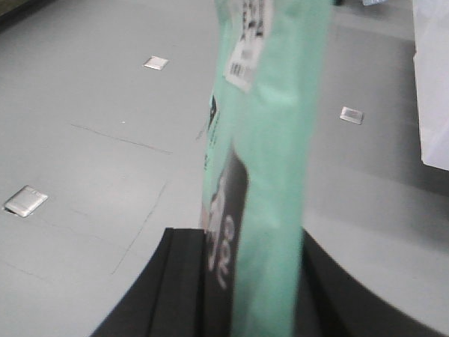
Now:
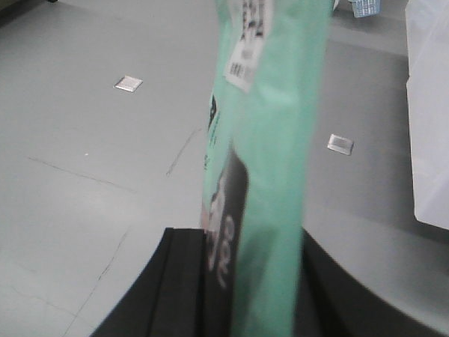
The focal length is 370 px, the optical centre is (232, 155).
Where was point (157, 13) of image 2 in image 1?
[177, 1]
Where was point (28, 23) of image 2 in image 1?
[59, 10]
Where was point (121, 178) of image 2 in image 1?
[156, 141]
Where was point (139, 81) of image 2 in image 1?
[166, 60]
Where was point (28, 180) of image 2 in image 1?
[74, 142]
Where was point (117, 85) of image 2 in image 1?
[146, 64]
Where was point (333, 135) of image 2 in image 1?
[345, 108]
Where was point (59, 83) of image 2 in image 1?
[93, 62]
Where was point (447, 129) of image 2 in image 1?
[448, 83]
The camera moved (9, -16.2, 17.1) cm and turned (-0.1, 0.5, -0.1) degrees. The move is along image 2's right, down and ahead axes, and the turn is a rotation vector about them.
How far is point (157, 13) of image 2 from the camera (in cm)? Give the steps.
Match in image 1: (177, 1)
Lens distortion: small
Corrected for the turn = (177, 1) rotated by (0.1, -0.5, 0.1) degrees = (174, 0)
Disparity in x = 174 - 157 = 17 px
Pixels from centre = 174 - 232 = -58 px
Depth = (focal length * move right - pixels from centre * move ahead) / disparity = (370 * 9 - (-58) * 17.1) / 17 = (3330 - (-991.8)) / 17 = 4321.8 / 17 = 254.2 cm
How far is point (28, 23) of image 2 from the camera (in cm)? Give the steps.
Match in image 1: (59, 10)
Lens distortion: small
Corrected for the turn = (59, 10) rotated by (0.1, -0.5, 0.1) degrees = (55, 8)
Disparity in x = 55 - 28 = 27 px
Pixels from centre = 55 - 232 = -177 px
Depth = (focal length * move right - pixels from centre * move ahead) / disparity = (370 * 9 - (-177) * 17.1) / 27 = (3330 - (-3026.7)) / 27 = 6356.7 / 27 = 235.4 cm
